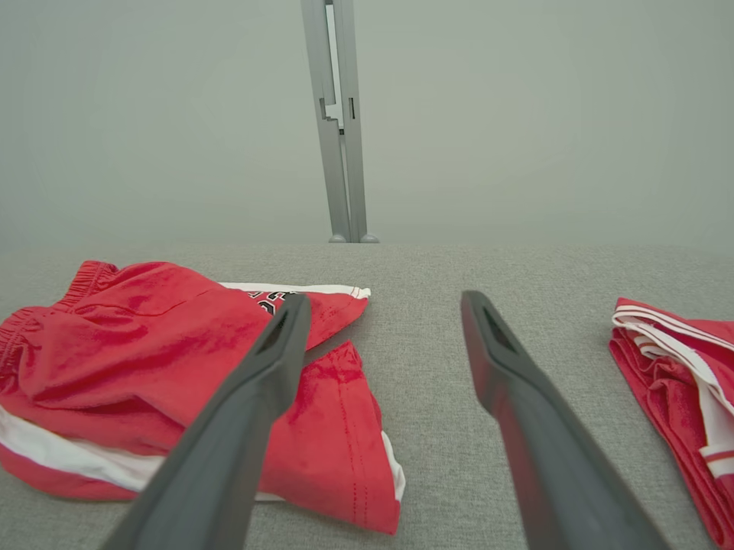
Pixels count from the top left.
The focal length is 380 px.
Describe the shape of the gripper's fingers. They are long and narrow, tapering toward blunt, rounded tips.
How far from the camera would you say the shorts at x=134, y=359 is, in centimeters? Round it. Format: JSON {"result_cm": 24}
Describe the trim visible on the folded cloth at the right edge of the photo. It has white bands with thin red stripes.
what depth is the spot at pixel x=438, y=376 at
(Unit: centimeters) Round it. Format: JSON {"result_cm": 27}
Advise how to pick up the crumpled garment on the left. Pinch a raised fold or the gathered elastic edge firmly and lift it slowly so the fabric can hang loose.
